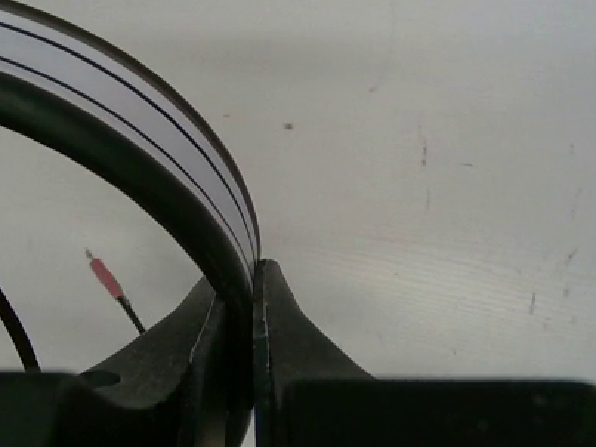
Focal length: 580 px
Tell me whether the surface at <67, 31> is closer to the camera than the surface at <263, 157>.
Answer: yes
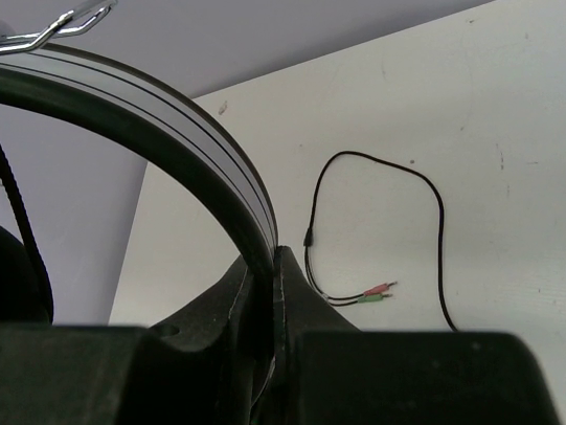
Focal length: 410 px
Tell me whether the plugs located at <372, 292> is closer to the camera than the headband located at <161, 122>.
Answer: no
